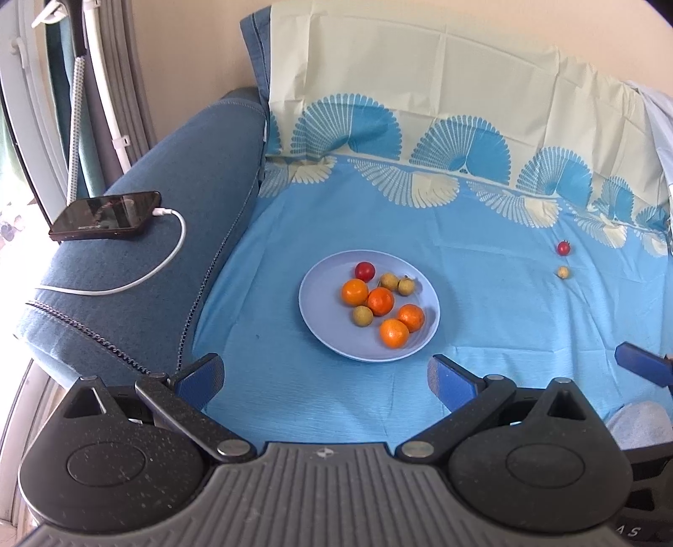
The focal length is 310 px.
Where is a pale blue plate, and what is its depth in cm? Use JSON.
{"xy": [326, 314], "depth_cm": 41.6}
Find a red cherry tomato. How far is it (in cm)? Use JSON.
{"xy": [365, 272], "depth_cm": 45.6}
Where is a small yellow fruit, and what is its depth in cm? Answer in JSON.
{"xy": [363, 316], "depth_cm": 40.2}
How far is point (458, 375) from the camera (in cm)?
10.9
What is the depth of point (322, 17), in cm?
49.7
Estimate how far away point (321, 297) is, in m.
0.433
